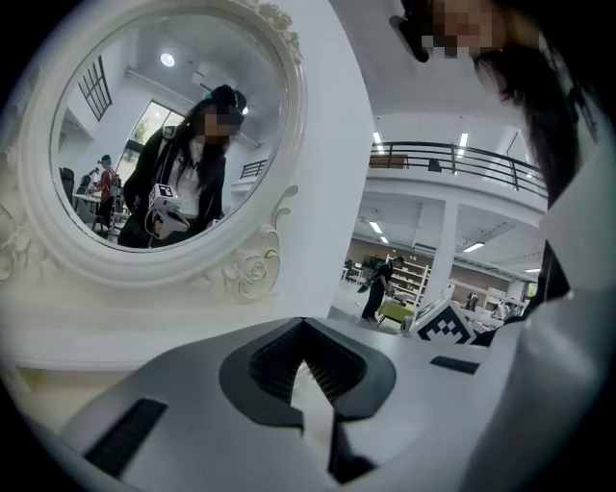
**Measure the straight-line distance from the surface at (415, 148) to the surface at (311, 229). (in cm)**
Looks like 374.1 centimetres.

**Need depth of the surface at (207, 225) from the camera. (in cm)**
Roughly 24.6 centimetres.

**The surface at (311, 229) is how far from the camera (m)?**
That's 0.486 metres.

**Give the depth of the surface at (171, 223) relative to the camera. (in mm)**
Roughly 201 millimetres.

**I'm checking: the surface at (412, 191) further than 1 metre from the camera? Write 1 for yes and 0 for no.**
1

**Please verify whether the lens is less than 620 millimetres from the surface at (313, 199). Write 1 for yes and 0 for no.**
1

